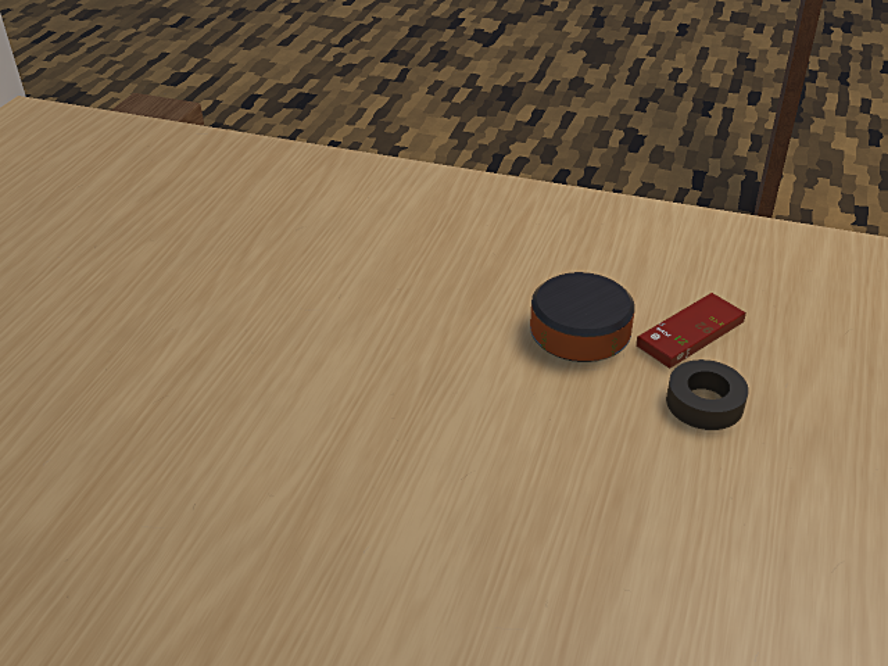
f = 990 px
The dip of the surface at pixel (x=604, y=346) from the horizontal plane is 90°.
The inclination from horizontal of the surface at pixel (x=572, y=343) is 90°.
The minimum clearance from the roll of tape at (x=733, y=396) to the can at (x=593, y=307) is 5.2 centimetres.
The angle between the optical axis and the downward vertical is 50°.
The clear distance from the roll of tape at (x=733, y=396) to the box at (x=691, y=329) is 1.5 centimetres.
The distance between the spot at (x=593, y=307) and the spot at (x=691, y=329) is 8.7 centimetres.
